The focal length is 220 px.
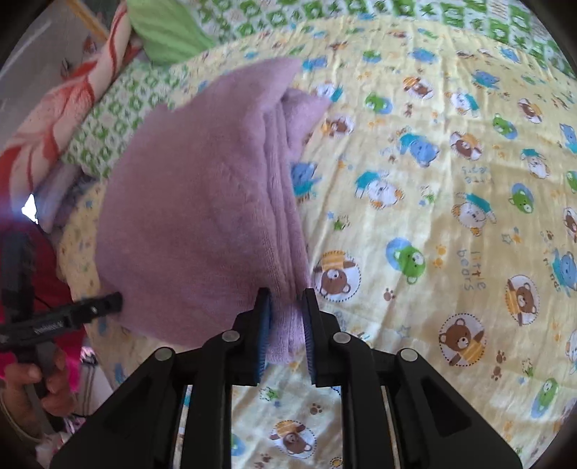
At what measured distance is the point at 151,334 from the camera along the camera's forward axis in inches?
5.29

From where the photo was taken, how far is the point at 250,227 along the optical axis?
0.337ft

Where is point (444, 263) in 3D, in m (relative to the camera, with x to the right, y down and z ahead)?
(0.098, 0.015, 0.112)

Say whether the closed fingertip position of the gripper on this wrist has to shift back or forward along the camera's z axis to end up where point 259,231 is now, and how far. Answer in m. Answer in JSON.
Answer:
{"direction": "back", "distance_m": 0.027}

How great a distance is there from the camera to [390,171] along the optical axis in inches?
5.78

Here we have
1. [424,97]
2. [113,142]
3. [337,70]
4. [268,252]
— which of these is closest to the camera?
[268,252]

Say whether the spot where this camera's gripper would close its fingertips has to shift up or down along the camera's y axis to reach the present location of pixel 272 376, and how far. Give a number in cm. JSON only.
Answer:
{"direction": "down", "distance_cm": 5.0}

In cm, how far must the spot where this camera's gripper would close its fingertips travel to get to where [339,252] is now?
4.3

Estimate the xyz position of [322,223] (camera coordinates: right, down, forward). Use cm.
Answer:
(2.4, -1.0, 14.8)

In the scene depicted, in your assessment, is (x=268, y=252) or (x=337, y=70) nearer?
(x=268, y=252)

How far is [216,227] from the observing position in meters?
0.109

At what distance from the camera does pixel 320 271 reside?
0.137m

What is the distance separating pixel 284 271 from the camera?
0.351 ft

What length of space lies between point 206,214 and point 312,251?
70 millimetres

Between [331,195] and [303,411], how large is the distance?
0.146 metres

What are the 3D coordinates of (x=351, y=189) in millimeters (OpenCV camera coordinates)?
(45, -34, 151)

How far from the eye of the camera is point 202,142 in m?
0.129

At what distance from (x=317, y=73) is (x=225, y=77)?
0.104m

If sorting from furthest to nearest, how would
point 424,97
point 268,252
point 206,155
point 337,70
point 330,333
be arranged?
point 337,70, point 424,97, point 206,155, point 268,252, point 330,333

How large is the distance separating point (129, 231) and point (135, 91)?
1.616 feet

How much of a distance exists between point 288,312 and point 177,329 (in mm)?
87

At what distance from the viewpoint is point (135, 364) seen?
0.448ft

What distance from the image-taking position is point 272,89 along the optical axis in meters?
0.126

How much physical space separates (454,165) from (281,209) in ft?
0.463

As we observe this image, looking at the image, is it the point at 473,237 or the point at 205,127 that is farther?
the point at 205,127

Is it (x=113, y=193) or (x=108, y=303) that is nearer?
(x=108, y=303)

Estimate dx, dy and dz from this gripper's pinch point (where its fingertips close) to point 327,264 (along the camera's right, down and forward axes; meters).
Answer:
(0.024, -0.020, 0.007)
